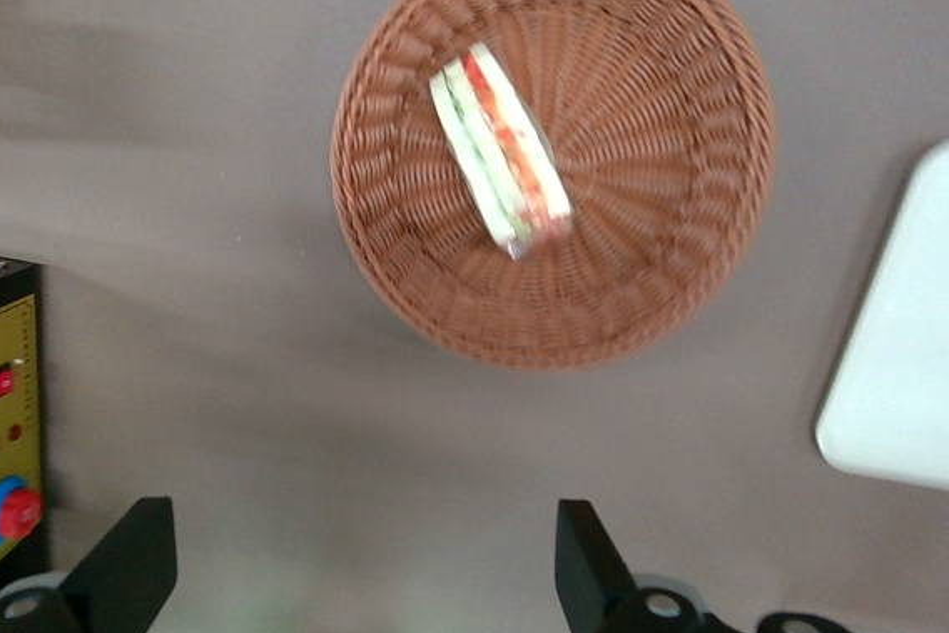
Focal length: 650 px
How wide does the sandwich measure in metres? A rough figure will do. 0.05
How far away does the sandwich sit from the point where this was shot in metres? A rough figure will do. 0.39
